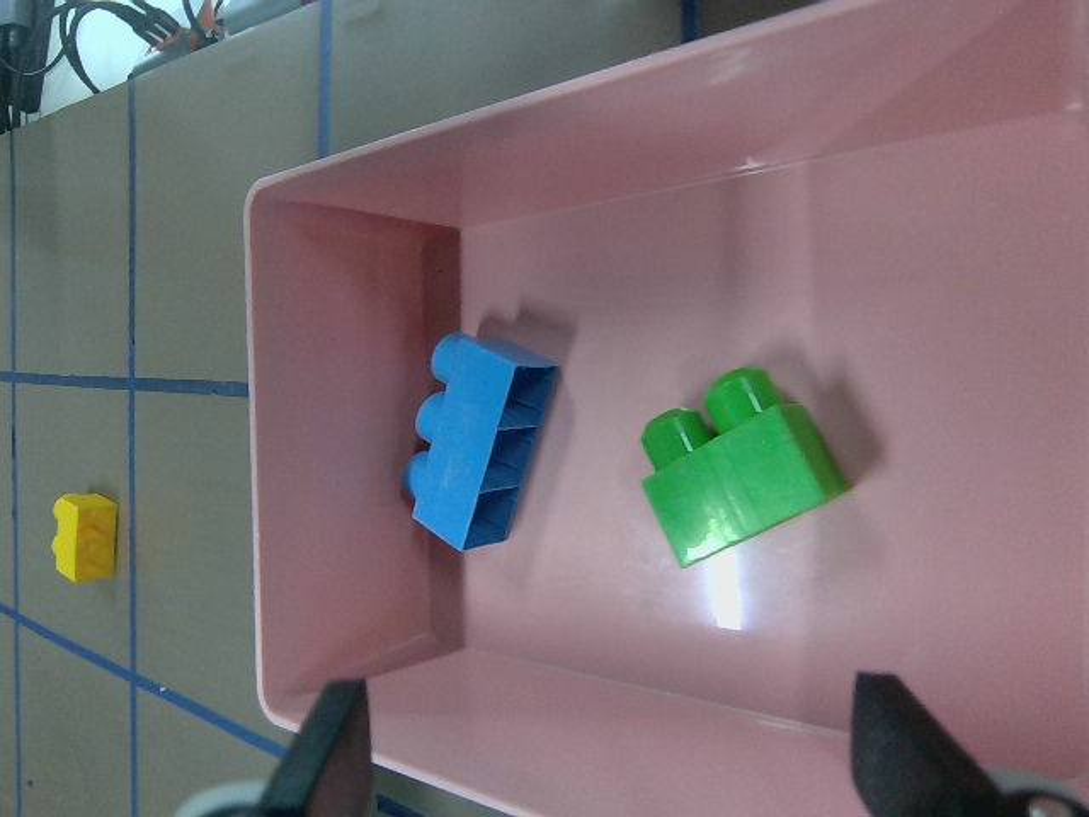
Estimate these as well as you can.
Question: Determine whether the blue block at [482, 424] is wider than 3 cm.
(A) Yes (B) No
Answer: (A) Yes

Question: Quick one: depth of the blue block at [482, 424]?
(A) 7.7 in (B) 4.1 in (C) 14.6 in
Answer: (C) 14.6 in

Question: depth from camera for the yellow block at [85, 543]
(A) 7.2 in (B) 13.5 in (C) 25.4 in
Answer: (C) 25.4 in

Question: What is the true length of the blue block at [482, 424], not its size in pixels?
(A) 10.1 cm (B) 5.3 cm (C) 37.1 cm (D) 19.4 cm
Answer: (A) 10.1 cm

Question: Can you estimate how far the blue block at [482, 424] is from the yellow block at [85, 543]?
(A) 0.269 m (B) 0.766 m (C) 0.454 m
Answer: (C) 0.454 m

